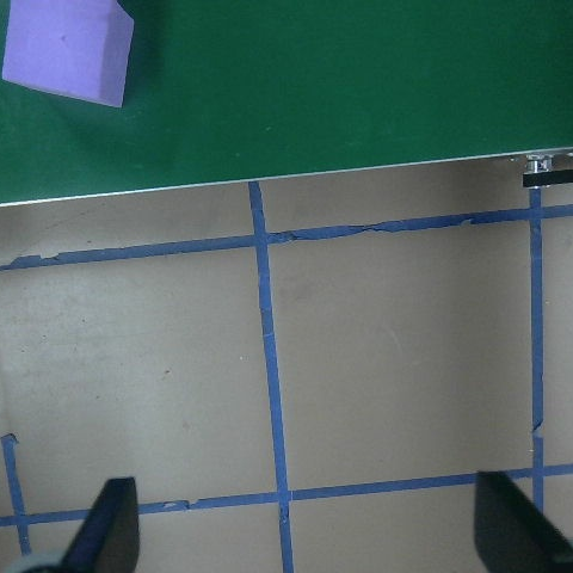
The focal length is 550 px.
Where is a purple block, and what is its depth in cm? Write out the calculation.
Pixel: (66, 48)
Edges: (7, 38), (128, 55)
Size in the image = sqrt((128 - 7)^2 + (55 - 38)^2) = 122 px
Actual size ≈ 7.7 cm
Depth = focal length * actual size / size in the image = 550 * 7.7 / 122 = 34.7 cm
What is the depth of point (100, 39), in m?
0.350
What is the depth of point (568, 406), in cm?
51.9
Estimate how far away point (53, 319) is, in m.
0.499
